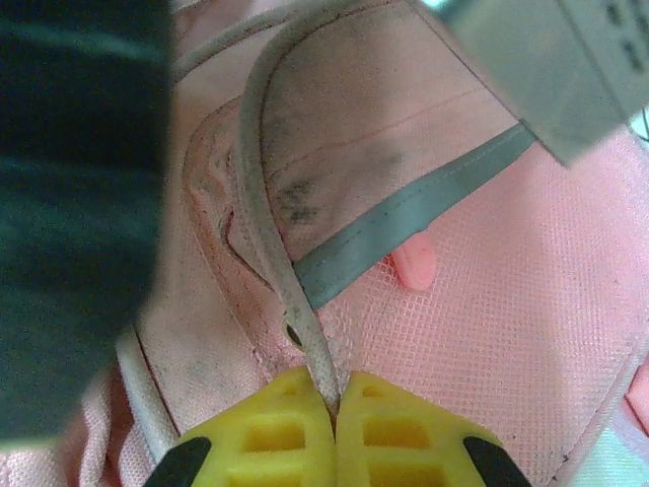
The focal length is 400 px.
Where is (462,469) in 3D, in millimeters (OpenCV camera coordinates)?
(19, 31, 55)

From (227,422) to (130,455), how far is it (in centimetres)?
5.3

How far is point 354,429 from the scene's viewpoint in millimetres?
66

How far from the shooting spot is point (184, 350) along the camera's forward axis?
0.109 meters

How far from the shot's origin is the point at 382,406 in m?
0.073

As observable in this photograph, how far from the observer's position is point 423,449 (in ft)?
0.202

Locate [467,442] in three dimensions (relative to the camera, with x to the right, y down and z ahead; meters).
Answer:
(0.022, 0.030, 0.061)

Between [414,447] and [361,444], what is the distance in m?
0.014

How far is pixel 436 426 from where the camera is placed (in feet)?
0.216

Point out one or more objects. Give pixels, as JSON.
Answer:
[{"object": "grey reflective strip", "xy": [406, 218]}]

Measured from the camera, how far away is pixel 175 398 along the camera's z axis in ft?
0.335

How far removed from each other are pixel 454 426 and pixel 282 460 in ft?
0.094

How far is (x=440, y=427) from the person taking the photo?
2.57 inches

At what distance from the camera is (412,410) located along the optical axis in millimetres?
71
